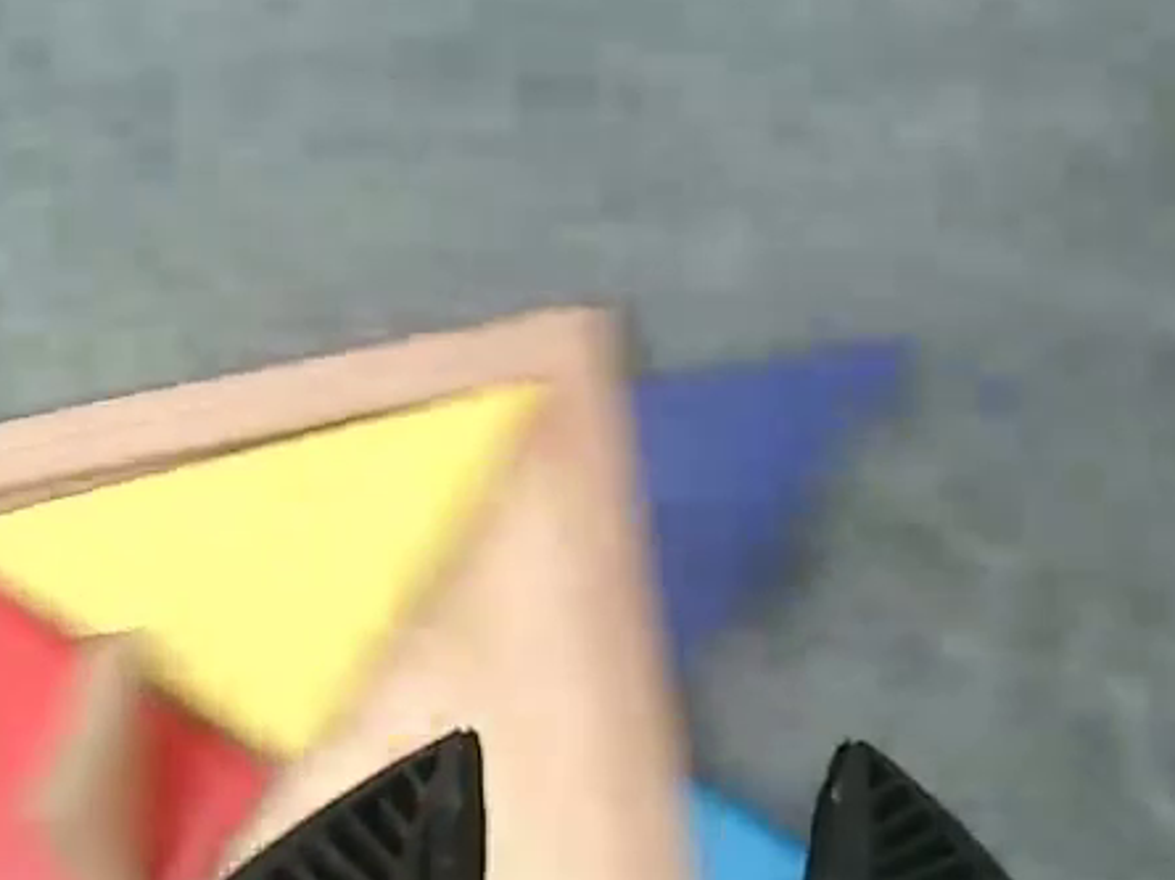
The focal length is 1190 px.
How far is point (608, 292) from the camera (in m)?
0.204
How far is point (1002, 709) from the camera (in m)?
0.199
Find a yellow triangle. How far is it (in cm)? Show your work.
Location: (260, 566)
Edges: (231, 455), (304, 745)
Size in the image = √((304 - 231)² + (745 - 455)²) = 299 px
True size ≈ 5.0 cm
Depth = focal length · true size / size in the image = 1190 · 5.0 / 299 = 19.9 cm
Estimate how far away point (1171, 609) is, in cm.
20.1
